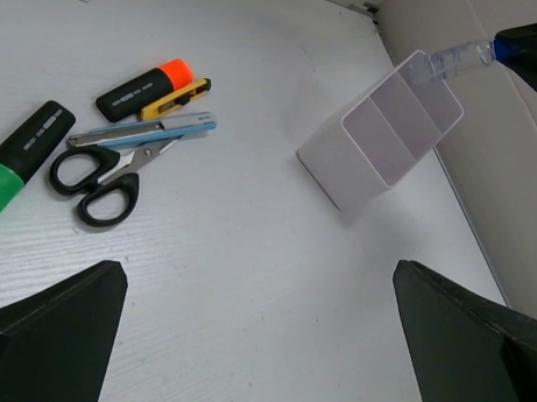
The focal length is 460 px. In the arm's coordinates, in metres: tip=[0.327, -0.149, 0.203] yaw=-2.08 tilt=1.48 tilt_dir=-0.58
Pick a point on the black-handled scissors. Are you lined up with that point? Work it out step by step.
Black-handled scissors: pixel (98, 176)
Where the gripper would land, going straight down: (67, 379)
Gap right in the picture ≈ -0.014 m (measured parallel to the ground, though from here the point appears right of the landing spot)
Gap up in the picture ≈ 0.141 m
Picture right, in the arm's axes = (cos(yaw), sin(yaw)) = (cos(-2.08), sin(-2.08)) = (-0.487, -0.873)
Picture up, in the arm's axes = (-sin(yaw), cos(yaw)) = (0.873, -0.487)
Move = gap right * picture right + gap up * picture up = -0.014 * (-0.487, -0.873) + 0.141 * (0.873, -0.487) = (0.130, -0.056) m
New position = tip + move = (0.327, -0.149) + (0.130, -0.056) = (0.457, -0.205) m
Distance to move = sqrt(0.130^2 + (-0.056)^2) = 0.142 m
Lined up (within 0.02 m)? 0.142 >= 0.02, so no
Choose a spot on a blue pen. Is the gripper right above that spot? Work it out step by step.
Blue pen: pixel (149, 132)
Where the gripper would land, going straight down: (67, 379)
Gap right in the picture ≈ 0.017 m
Gap up in the picture ≈ 0.200 m
Picture right, in the arm's axes = (cos(yaw), sin(yaw)) = (cos(-2.08), sin(-2.08)) = (-0.487, -0.873)
Picture up, in the arm's axes = (-sin(yaw), cos(yaw)) = (0.873, -0.487)
Move = gap right * picture right + gap up * picture up = 0.017 * (-0.487, -0.873) + 0.200 * (0.873, -0.487) = (0.166, -0.112) m
New position = tip + move = (0.327, -0.149) + (0.166, -0.112) = (0.493, -0.261) m
Distance to move = sqrt(0.166^2 + (-0.112)^2) = 0.200 m
Lined up (within 0.02 m)? 0.200 >= 0.02, so no
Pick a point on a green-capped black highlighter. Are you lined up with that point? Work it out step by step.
Green-capped black highlighter: pixel (14, 159)
Where the gripper would land, going straight down: (67, 379)
Gap right in the picture ≈ -0.069 m
Gap up in the picture ≈ 0.124 m
Picture right, in the arm's axes = (cos(yaw), sin(yaw)) = (cos(-2.08), sin(-2.08)) = (-0.487, -0.873)
Picture up, in the arm's axes = (-sin(yaw), cos(yaw)) = (0.873, -0.487)
Move = gap right * picture right + gap up * picture up = -0.069 * (-0.487, -0.873) + 0.124 * (0.873, -0.487) = (0.142, 0.000) m
New position = tip + move = (0.327, -0.149) + (0.142, 0.000) = (0.469, -0.149) m
Distance to move = sqrt(0.142^2 + 0.000^2) = 0.142 m
Lined up (within 0.02 m)? 0.142 >= 0.02, so no
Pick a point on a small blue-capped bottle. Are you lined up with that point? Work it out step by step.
Small blue-capped bottle: pixel (458, 57)
Where the gripper would land, going straight down: (67, 379)
Gap right in the picture ≈ 0.281 m
Gap up in the picture ≈ 0.348 m
Picture right, in the arm's axes = (cos(yaw), sin(yaw)) = (cos(-2.08), sin(-2.08)) = (-0.487, -0.873)
Picture up, in the arm's axes = (-sin(yaw), cos(yaw)) = (0.873, -0.487)
Move = gap right * picture right + gap up * picture up = 0.281 * (-0.487, -0.873) + 0.348 * (0.873, -0.487) = (0.167, -0.415) m
New position = tip + move = (0.327, -0.149) + (0.167, -0.415) = (0.494, -0.564) m
Distance to move = sqrt(0.167^2 + (-0.415)^2) = 0.447 m
Lined up (within 0.02 m)? 0.447 >= 0.02, so no
